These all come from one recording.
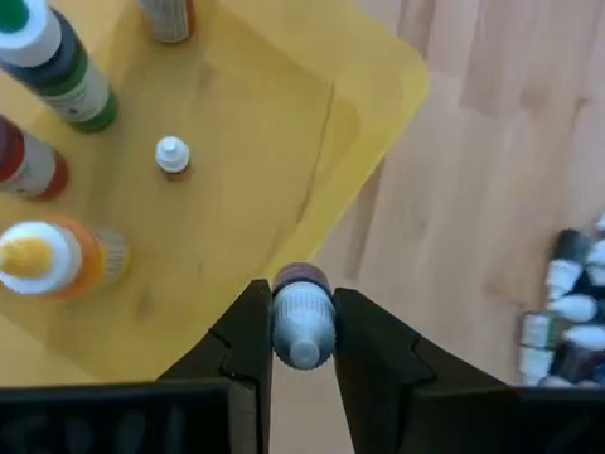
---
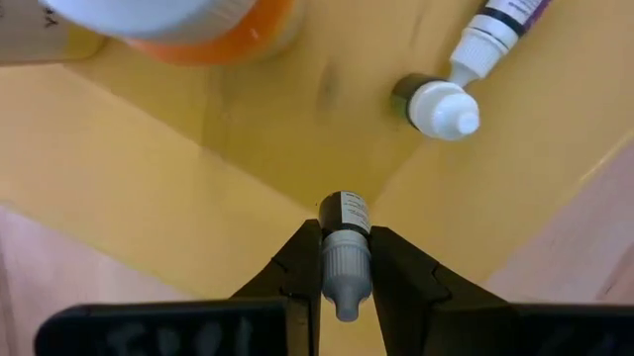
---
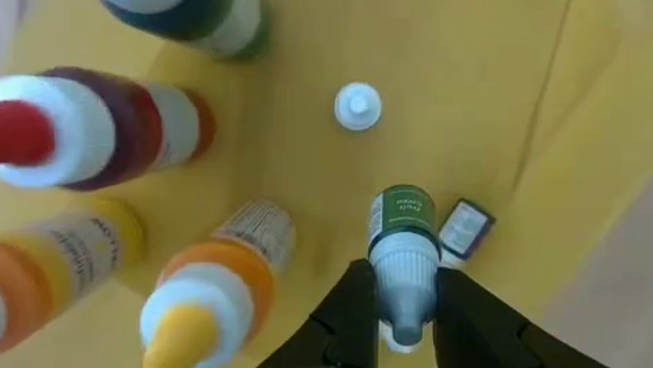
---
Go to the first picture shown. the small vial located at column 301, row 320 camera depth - 8.7 cm
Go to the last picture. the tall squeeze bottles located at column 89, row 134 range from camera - 11.8 cm
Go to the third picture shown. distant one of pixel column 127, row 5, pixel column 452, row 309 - Pixel column 127, row 5
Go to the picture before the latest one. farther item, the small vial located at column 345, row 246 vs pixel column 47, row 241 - Pixel column 47, row 241
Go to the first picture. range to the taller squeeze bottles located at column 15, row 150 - 17.0 cm
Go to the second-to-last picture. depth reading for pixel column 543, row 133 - 14.0 cm
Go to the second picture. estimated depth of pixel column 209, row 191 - 14.5 cm
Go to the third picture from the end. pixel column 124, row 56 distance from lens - 24.6 cm
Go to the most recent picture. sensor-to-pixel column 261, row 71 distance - 20.3 cm
